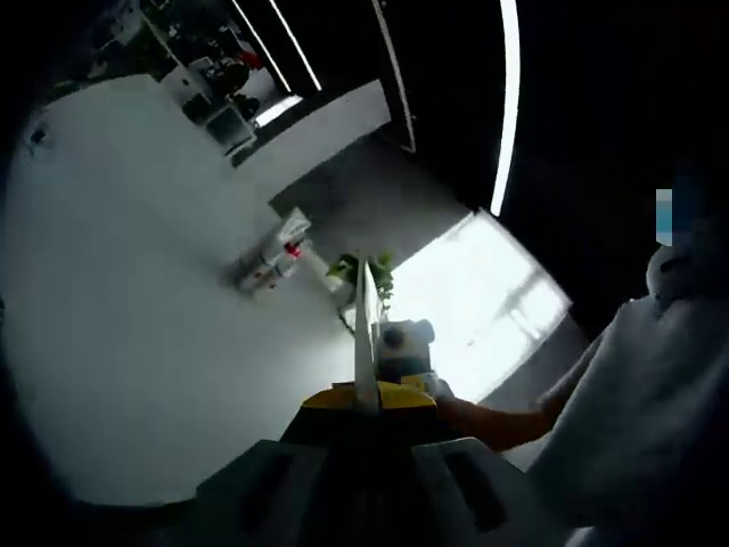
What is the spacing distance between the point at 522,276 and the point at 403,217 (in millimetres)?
1697

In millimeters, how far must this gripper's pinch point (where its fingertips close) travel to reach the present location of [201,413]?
191

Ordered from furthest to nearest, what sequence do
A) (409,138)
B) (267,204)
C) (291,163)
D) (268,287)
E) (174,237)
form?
(409,138) > (291,163) > (267,204) > (268,287) > (174,237)

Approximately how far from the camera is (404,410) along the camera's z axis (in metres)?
0.079

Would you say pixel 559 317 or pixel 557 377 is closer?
pixel 557 377

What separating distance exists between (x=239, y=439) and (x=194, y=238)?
0.340m

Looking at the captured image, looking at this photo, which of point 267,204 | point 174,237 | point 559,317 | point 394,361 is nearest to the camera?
point 394,361

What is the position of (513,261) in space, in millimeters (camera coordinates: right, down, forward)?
(1739, -147, 2549)

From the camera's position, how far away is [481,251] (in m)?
2.704

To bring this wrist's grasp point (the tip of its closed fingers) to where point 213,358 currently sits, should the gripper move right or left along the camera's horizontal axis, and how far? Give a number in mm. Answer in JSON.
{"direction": "left", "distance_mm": 190}

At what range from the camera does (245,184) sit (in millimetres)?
993

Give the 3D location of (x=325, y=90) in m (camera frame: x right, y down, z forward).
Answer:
(-0.598, -2.488, 2.556)

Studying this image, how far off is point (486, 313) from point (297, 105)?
3495 millimetres

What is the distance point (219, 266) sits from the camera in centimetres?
39.1

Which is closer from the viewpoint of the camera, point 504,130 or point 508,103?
point 508,103

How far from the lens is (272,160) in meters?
2.520

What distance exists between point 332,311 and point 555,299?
8.687ft

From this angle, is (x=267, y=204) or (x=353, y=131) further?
(x=353, y=131)

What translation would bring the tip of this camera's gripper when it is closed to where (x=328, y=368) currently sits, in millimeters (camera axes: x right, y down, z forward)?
(-98, 185, 437)

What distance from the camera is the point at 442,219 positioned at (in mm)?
2988

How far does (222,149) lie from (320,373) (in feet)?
6.556

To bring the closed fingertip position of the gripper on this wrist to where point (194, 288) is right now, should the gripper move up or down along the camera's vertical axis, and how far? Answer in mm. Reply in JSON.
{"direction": "up", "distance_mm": 29}

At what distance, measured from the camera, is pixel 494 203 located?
2.362m

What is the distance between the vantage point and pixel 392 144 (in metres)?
3.734

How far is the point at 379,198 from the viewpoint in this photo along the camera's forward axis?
10.842 feet

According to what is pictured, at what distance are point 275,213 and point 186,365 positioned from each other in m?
1.205

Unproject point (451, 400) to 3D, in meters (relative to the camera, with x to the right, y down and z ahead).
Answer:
(0.103, 0.159, 0.261)
